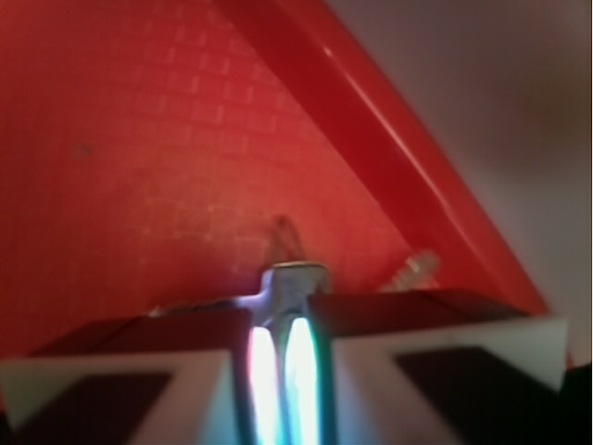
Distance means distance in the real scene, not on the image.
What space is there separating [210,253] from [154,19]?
0.071 m

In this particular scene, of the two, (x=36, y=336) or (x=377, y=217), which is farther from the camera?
(x=377, y=217)

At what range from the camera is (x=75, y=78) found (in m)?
0.080

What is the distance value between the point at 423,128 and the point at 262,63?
0.171ft

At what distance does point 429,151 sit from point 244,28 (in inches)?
2.63

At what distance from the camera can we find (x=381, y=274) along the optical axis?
0.095 metres

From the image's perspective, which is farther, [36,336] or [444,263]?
[444,263]

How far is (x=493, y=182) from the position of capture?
0.083 metres

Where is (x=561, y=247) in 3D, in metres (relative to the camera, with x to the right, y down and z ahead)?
(0.079, 0.006, 0.080)

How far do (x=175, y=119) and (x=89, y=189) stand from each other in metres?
0.030

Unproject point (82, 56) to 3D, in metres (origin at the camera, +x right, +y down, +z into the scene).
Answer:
(-0.056, -0.048, 0.081)

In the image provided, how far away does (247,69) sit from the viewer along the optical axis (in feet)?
0.301

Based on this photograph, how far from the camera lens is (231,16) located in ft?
0.298

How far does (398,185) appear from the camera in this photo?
0.091m

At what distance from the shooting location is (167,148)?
84 millimetres

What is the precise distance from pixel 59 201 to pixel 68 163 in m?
0.010

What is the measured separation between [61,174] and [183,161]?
0.032m

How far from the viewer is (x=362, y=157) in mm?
92

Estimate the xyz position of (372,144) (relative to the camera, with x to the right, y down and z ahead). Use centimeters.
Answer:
(2.7, -2.4, 8.8)

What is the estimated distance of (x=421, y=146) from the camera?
0.086 m
